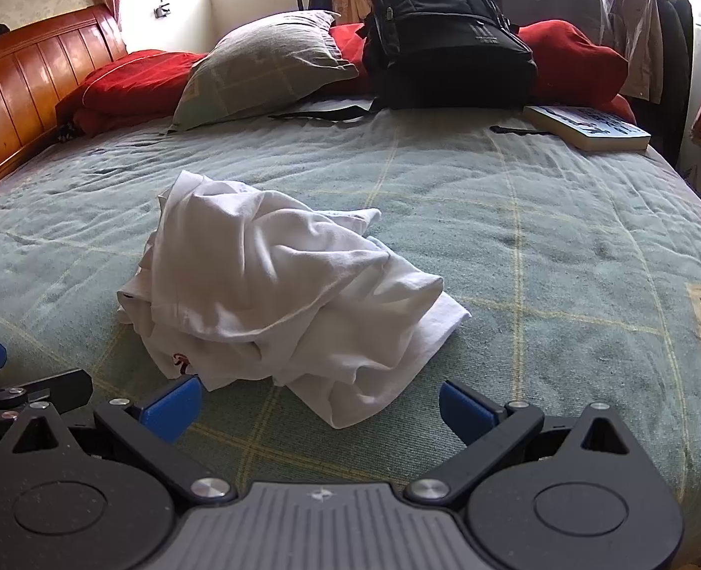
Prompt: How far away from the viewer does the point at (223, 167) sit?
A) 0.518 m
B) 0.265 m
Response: A

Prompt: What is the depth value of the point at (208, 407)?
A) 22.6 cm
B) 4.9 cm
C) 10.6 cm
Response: A

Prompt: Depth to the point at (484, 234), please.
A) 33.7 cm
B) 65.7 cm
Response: A

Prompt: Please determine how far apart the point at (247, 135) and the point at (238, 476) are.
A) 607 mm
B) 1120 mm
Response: A

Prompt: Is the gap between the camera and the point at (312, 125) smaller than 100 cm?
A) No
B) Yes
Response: B

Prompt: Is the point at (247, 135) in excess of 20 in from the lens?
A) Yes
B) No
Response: A

